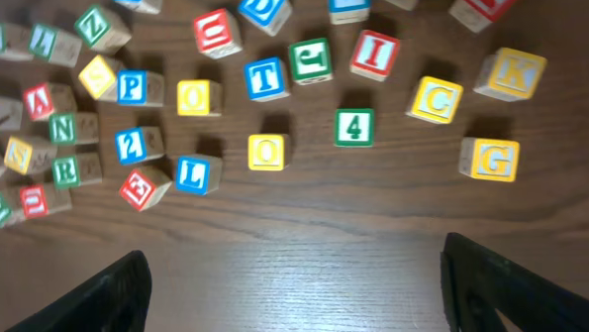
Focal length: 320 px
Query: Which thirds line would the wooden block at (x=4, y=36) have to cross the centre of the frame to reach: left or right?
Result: right
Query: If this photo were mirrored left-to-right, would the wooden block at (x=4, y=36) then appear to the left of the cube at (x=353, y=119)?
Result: no
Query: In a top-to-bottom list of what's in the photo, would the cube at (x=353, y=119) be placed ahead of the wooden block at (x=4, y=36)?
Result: no
